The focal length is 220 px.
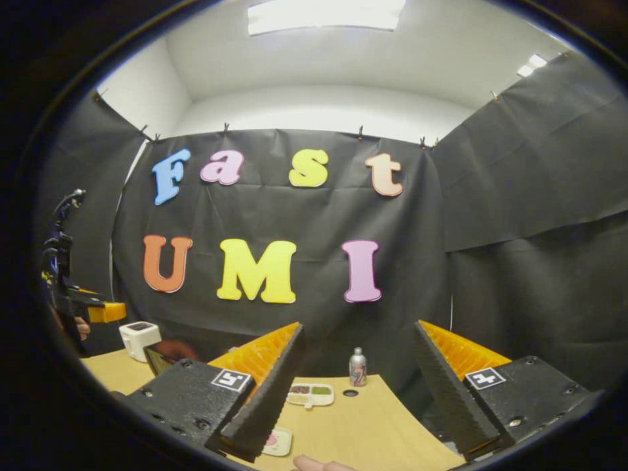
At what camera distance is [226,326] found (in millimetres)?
824

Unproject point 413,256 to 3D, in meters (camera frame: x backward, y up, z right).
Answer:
(-0.948, -0.115, 0.470)

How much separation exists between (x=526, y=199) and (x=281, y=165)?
1097 millimetres

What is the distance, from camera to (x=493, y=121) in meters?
0.582

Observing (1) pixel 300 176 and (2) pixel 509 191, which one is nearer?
(2) pixel 509 191

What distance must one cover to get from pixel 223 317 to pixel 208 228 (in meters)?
0.454

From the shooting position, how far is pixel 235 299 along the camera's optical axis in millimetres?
864

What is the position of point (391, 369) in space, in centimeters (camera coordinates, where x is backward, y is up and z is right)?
(-80.0, -73.1, 33.4)

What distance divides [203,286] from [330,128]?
1.232 meters

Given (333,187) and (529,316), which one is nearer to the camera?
(529,316)

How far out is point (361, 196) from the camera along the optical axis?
1.011m

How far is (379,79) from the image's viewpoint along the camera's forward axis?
1.456 metres

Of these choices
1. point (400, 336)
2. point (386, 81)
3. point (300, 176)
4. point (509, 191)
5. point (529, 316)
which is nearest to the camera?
point (529, 316)

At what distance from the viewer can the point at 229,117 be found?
4.072 feet

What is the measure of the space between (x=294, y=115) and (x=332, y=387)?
5.555 feet

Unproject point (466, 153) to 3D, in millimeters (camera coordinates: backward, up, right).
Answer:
(-809, 483, 729)

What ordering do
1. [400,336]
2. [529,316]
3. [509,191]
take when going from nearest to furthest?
[529,316] < [509,191] < [400,336]

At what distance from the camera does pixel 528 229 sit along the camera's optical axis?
46.5 cm

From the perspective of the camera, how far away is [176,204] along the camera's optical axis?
3.112ft

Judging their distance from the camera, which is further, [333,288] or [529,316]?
[333,288]

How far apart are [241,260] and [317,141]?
2.650 feet

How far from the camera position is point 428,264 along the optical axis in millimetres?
924

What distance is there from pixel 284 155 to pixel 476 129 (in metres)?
0.995
